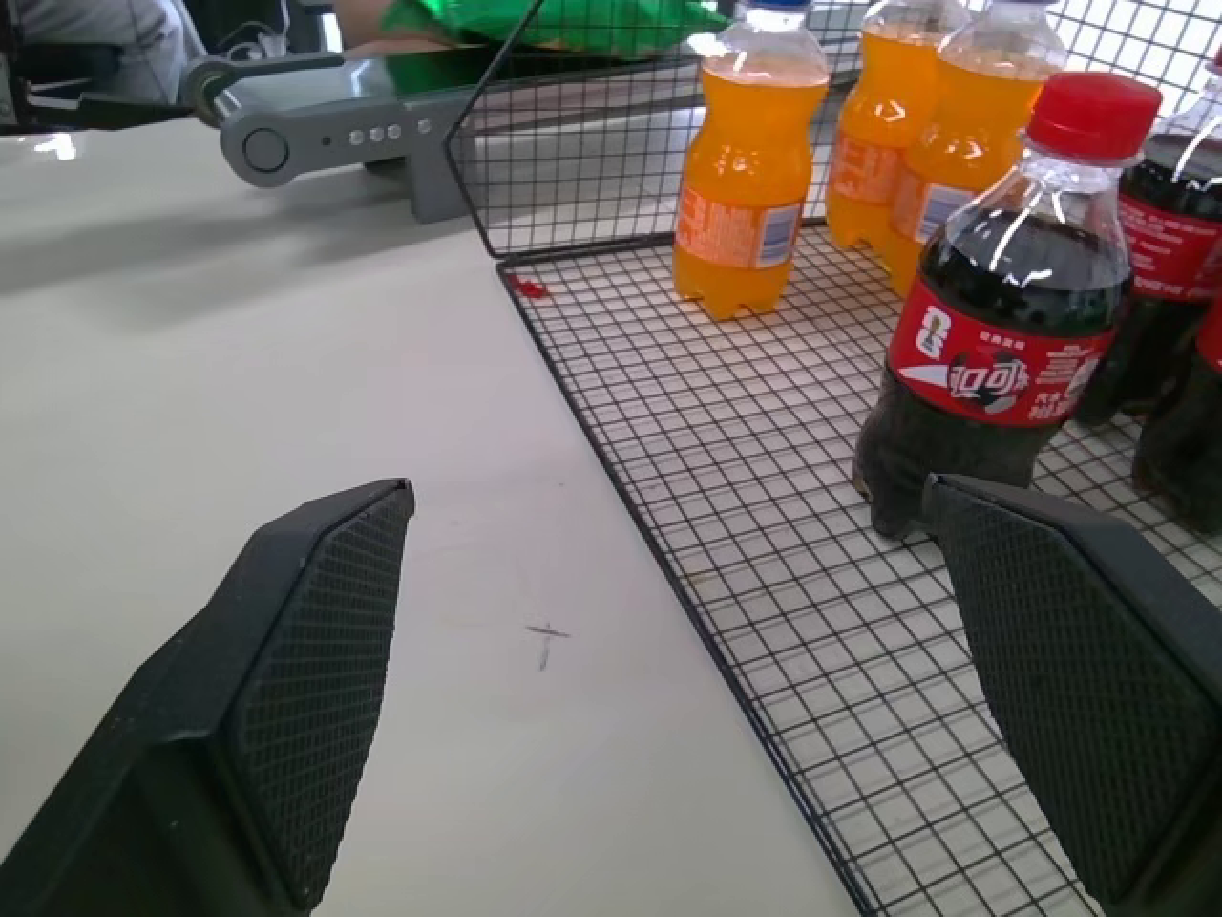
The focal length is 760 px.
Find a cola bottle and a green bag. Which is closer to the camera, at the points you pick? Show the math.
Cola bottle: pixel (1007, 319), depth ≈ 22.0 cm
Green bag: pixel (631, 29), depth ≈ 48.2 cm
Depths: 22.0 < 48.2
Closer to the camera: cola bottle
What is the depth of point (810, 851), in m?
0.202
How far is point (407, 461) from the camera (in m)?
0.305
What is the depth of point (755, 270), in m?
0.376
